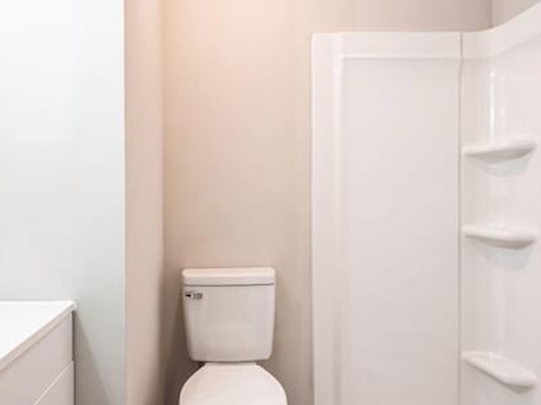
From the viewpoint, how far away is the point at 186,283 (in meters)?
1.91

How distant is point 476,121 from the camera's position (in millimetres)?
2169

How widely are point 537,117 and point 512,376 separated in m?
1.08

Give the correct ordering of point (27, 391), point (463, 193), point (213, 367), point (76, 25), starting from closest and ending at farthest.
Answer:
point (27, 391), point (76, 25), point (213, 367), point (463, 193)

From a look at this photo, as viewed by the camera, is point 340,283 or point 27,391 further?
point 340,283

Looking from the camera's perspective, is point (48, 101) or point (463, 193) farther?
point (463, 193)

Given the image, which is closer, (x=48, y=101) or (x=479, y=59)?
(x=48, y=101)

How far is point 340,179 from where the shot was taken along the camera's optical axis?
209cm

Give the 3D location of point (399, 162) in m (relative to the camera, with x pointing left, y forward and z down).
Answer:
(-0.60, 2.13, -0.19)

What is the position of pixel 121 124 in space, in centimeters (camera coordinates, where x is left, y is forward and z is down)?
(42, 118, -22)

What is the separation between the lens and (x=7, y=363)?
80cm

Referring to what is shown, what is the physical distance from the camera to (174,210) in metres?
2.05

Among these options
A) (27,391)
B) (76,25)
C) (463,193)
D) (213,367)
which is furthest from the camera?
(463,193)

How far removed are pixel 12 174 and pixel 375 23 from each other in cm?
177

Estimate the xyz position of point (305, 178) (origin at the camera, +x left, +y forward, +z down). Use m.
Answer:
(-0.16, 2.12, -0.12)

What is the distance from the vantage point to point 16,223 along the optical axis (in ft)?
3.82

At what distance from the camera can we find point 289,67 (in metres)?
2.10

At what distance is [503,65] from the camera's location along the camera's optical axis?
6.77 feet

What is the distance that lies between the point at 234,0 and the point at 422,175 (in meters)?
1.22

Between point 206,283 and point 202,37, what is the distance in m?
1.16

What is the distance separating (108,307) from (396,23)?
1858 millimetres

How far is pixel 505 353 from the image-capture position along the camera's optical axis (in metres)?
2.06

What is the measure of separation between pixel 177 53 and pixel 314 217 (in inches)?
40.2
